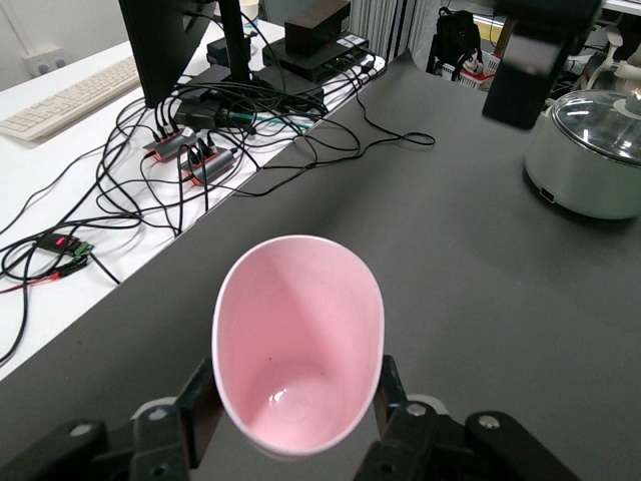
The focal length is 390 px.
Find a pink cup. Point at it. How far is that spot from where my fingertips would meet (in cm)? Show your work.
Where the fingertips would meet: pixel (299, 391), depth ≈ 16.4 cm
Pink cup: pixel (296, 338), depth ≈ 19.8 cm
Ahead = object depth − fingertip depth = 19.8 − 16.4 = 3.4 cm
Right of the fingertips ≈ -0.3 cm
Down from the fingertips ≈ -1.5 cm
Straight-line distance = √(ahead² + right² + down²) = √(3.4² + (-0.3)² + (-1.5)²) = 3.7 cm
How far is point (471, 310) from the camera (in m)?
0.59
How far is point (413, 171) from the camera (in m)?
0.80
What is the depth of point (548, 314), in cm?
59.2
